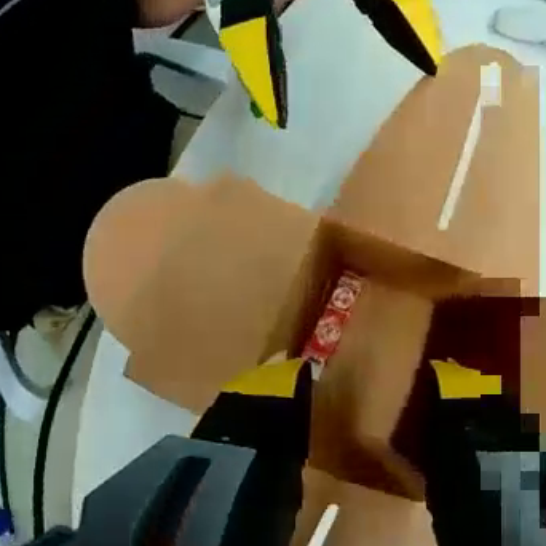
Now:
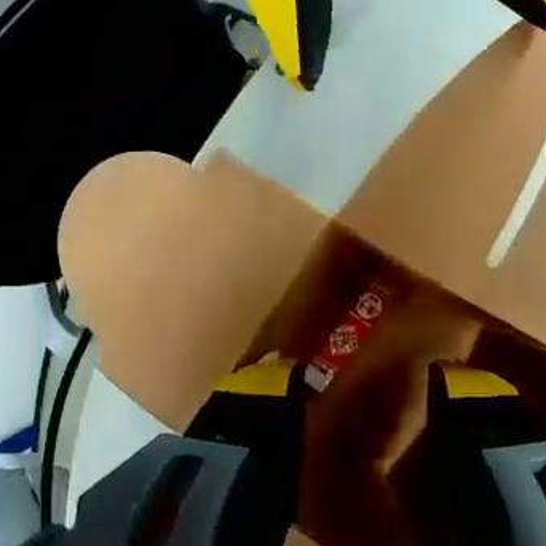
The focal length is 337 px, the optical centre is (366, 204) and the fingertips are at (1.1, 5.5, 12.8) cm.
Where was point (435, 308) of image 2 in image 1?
[396, 292]
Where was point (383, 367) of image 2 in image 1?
[368, 347]
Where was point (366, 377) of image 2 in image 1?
[355, 358]
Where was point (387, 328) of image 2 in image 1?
[361, 314]
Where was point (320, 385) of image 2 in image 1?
[318, 376]
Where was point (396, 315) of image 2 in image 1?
[367, 302]
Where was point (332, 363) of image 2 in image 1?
[322, 352]
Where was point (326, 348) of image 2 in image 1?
[314, 340]
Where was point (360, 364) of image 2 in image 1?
[344, 348]
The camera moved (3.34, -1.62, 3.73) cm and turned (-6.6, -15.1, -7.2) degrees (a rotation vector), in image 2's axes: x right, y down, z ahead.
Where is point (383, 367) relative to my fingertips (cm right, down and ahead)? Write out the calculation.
Match in image 1: (368, 347)
Lens distortion: large, but it mostly cancels out here
With the camera's turn undone = (368, 347) rotated by (6.6, 15.1, 7.2) degrees = (441, 311)
Parallax in x = 441 - 383 = 58 px
Pixels from centre = 441 - 366 = 75 px
Depth = (focal length · move right - pixels from centre · move ahead) / parallax = (337 · 3.34 - 75 · 3.73) / 58 = (1125.58 - 279.75) / 58 = 845.83 / 58 = 14.6 cm
Right of the camera ≈ 0.8 cm
Down from the camera ≈ 7.7 cm
Offset = (right, down, depth) - fingertips = (0.8, 7.7, 14.6) - (1.1, 5.5, 12.8) = (-0.3, 2.2, 1.8) cm
Between the fingers? no
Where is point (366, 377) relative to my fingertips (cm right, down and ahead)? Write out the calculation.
Match in image 1: (355, 358)
Lens distortion: large, but it mostly cancels out here
With the camera's turn undone = (355, 358) rotated by (6.6, 15.1, 7.2) degrees = (427, 319)
Parallax in x = 427 - 366 = 61 px
Pixels from centre = 427 - 366 = 61 px
Depth = (focal length · move right - pixels from centre · move ahead) / parallax = (337 · 3.34 - 61 · 3.73) / 61 = (1125.58 - 227.53) / 61 = 898.05 / 61 = 14.7 cm
Right of the camera ≈ 0.0 cm
Down from the camera ≈ 8.3 cm
Offset = (right, down, depth) - fingertips = (0.0, 8.3, 14.7) - (1.1, 5.5, 12.8) = (-1.1, 2.8, 1.9) cm
Between the fingers? no
